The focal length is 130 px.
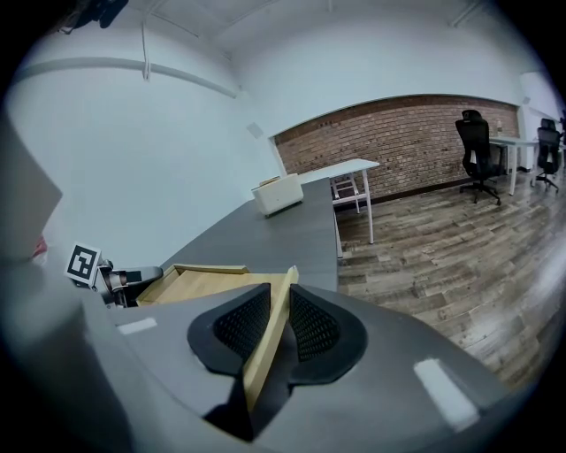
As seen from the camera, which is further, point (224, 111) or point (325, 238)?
point (224, 111)

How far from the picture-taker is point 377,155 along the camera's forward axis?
1.477 metres

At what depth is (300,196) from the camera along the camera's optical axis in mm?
570

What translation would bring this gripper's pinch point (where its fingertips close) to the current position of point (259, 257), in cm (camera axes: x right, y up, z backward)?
(-5.1, -2.8, -21.4)

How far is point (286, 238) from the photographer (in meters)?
0.355

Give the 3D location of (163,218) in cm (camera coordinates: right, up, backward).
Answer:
(-63.5, 2.6, -56.8)

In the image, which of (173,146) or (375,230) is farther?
(375,230)

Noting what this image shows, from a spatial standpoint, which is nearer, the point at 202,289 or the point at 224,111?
the point at 202,289

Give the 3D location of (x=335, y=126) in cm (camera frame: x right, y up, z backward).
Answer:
(69.8, 129.1, -148.1)

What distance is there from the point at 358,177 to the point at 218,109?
1921 mm

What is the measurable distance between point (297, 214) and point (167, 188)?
0.741 m

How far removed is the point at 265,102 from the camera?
1438 mm

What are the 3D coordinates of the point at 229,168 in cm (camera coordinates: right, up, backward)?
(-48.7, 50.4, -111.6)

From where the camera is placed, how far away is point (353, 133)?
4.751 ft

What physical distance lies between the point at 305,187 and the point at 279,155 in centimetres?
127.7

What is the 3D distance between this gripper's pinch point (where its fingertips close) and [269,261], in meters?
0.187

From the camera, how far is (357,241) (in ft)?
4.195

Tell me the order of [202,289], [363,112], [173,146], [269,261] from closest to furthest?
[202,289] < [269,261] < [173,146] < [363,112]

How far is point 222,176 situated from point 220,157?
0.195 m

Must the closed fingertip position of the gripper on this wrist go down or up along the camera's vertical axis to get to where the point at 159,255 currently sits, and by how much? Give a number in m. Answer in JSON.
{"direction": "down", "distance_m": 0.103}

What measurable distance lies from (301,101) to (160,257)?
6.869ft

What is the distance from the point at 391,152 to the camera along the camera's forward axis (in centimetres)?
139.1

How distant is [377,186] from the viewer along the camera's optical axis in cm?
165.8

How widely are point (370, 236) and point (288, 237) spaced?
1.127 m

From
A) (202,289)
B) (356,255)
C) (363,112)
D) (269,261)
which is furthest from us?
(363,112)

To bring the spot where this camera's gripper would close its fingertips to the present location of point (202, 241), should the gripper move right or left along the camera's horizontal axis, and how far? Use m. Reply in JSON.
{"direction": "left", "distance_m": 0.393}

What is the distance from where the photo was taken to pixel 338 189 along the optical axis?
1.084m
